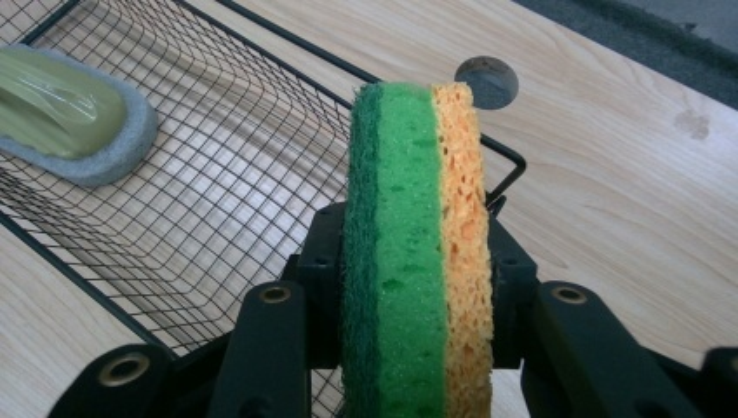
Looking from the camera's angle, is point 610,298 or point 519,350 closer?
point 519,350

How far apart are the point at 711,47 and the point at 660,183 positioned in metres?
1.25

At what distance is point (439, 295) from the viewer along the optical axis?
0.07 meters

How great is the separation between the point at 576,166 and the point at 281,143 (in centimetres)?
21.3

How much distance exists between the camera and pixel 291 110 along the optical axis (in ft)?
0.92

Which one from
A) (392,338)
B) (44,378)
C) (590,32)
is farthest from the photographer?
(590,32)

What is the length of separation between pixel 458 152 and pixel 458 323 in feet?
0.10

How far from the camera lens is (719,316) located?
0.24m

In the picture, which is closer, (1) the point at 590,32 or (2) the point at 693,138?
(2) the point at 693,138

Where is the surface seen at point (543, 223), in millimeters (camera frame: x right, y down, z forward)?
(119, 10, 256)

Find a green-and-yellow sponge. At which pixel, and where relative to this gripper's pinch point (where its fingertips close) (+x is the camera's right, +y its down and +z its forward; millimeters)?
(415, 253), offset (-1, 1, -46)

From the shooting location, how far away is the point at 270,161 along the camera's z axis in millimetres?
269

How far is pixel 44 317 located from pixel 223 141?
15.9 cm

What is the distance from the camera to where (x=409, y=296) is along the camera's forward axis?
6.4cm

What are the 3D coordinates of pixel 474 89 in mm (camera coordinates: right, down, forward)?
(84, -95, 300)

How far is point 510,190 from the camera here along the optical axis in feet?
0.86

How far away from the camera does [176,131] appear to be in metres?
0.28

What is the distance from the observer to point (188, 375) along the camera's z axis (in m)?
0.06
